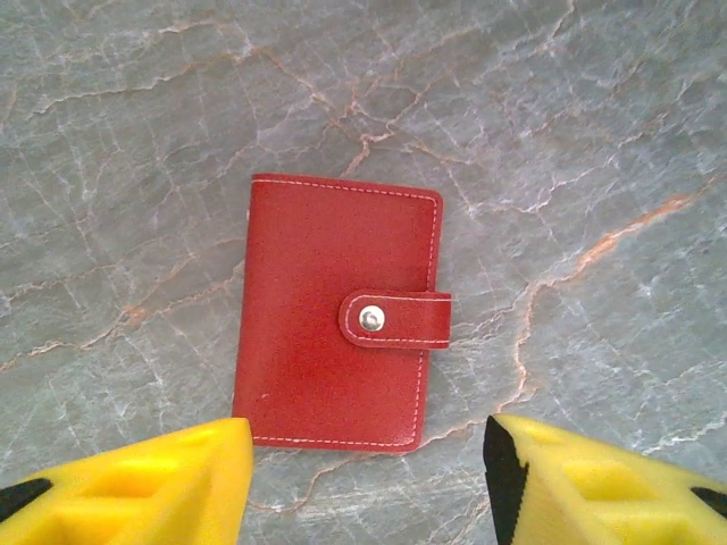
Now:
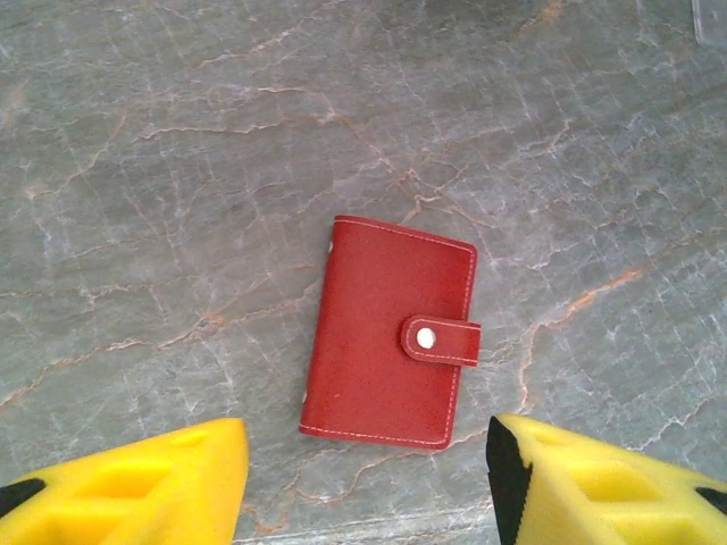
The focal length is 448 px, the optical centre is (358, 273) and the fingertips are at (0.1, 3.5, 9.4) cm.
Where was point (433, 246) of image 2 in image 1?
[380, 199]
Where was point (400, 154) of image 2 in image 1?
[338, 85]
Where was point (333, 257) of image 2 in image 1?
[250, 228]
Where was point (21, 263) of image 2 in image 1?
out of view
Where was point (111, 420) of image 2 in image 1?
[42, 429]
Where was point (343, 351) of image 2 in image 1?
[269, 341]
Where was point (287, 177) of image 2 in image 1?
[202, 135]
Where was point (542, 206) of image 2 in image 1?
[537, 125]
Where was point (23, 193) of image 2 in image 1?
out of view
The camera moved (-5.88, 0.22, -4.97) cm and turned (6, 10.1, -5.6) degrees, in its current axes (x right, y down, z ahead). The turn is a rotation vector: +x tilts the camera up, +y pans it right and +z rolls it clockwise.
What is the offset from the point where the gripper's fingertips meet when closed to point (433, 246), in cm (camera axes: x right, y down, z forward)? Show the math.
In image 1: (380, 199)
Lens distortion: small
Without the rotation = (380, 199) rotated by (-6, -10.1, 5.6) degrees = (306, 245)
Disparity in x = 306 − 433 = -127 px
Pixels from centre = 306 − 358 = -52 px
Depth = (focal length × move right − pixels from centre × move ahead) ÷ disparity = (448 × (-5.88) − (-52) × (-4.97)) ÷ (-127) = (-2634.24 − 258.44) ÷ (-127) = -2892.68 ÷ (-127) = 22.8 cm
Right of the camera = (x − centre x) × depth ÷ focal length = (433 − 358) × 22.8 ÷ 448 = 3.8 cm
Down from the camera = (y − centre y) × depth ÷ focal length = (246 − 273) × 22.8 ÷ 448 = -1.4 cm
Offset = (right, down, depth) − fingertips = (3.8, -1.4, 22.8) − (0.1, 3.5, 9.4) = (3.7, -4.9, 13.4) cm
Would the fingertips close on that exact spot? no
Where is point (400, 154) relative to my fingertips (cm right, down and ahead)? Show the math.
In image 1: (338, 85)
Lens distortion: small
Without the rotation = (338, 85) rotated by (-6, -10.1, 5.6) degrees = (276, 130)
Disparity in x = 276 − 400 = -124 px
Pixels from centre = 276 − 358 = -82 px
Depth = (focal length × move right − pixels from centre × move ahead) ÷ disparity = (448 × (-5.88) − (-82) × (-4.97)) ÷ (-124) = (-2634.24 − 407.54) ÷ (-124) = -3041.78 ÷ (-124) = 24.5 cm
Right of the camera = (x − centre x) × depth ÷ focal length = (400 − 358) × 24.5 ÷ 448 = 2.3 cm
Down from the camera = (y − centre y) × depth ÷ focal length = (154 − 273) × 24.5 ÷ 448 = -6.5 cm
Offset = (right, down, depth) − fingertips = (2.3, -6.5, 24.5) − (0.1, 3.5, 9.4) = (2.2, -10.0, 15.1) cm
Would the fingertips close on that exact spot? no
